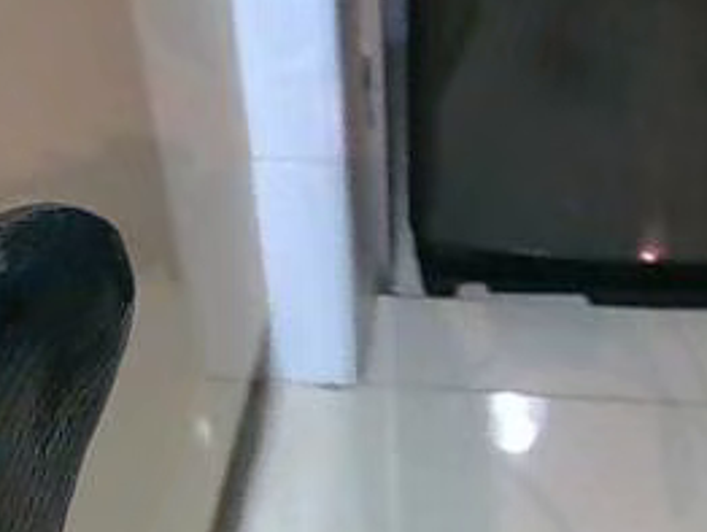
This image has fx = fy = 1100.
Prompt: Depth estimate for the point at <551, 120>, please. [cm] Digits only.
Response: 104

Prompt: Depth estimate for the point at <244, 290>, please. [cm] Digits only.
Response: 93

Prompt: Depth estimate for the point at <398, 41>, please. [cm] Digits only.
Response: 101

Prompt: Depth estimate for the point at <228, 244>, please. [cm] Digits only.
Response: 87

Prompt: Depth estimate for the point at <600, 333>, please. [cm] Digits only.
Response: 110

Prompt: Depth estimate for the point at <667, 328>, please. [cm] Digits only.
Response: 110

